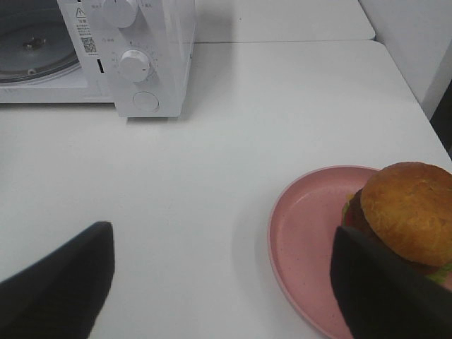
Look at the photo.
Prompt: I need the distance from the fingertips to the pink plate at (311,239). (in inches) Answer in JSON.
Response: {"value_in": 10.5}

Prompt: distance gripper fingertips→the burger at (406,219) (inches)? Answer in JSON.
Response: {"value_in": 8.5}

